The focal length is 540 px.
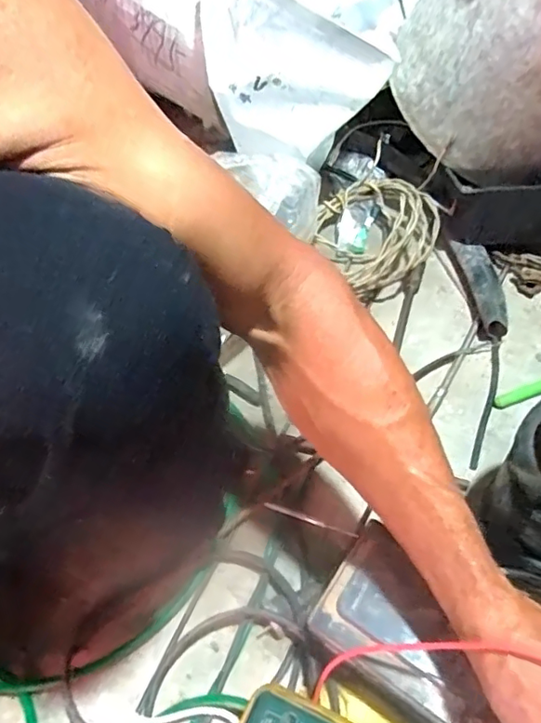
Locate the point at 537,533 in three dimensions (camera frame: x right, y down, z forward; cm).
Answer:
(20.8, 13.4, 41.3)

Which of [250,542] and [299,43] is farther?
[299,43]

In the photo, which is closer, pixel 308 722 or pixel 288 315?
pixel 288 315

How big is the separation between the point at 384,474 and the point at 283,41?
20.10 inches

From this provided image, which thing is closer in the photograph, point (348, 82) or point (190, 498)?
point (190, 498)

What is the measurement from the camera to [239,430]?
1.957 ft

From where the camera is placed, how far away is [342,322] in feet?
1.117

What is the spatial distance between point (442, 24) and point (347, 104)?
128 millimetres

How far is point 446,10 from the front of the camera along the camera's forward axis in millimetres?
592

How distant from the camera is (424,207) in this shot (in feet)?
2.295

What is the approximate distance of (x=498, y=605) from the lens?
0.319 m

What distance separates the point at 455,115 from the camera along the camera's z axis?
0.629 metres

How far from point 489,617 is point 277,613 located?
21.4 centimetres

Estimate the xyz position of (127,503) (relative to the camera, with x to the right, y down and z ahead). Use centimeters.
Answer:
(-14.7, 14.9, 56.9)

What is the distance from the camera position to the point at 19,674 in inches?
19.45

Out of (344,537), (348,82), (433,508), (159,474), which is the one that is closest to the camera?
(433,508)

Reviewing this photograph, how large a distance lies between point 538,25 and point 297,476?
0.500 meters

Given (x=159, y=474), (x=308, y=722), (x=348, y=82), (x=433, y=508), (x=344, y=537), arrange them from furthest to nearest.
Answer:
1. (x=348, y=82)
2. (x=159, y=474)
3. (x=344, y=537)
4. (x=308, y=722)
5. (x=433, y=508)

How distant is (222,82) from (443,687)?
648 mm

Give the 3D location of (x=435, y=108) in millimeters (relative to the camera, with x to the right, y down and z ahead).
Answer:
(197, -297, 642)

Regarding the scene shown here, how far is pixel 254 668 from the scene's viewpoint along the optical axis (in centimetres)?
47.3

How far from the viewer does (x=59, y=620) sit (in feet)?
1.710

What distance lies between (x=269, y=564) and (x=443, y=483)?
0.231m
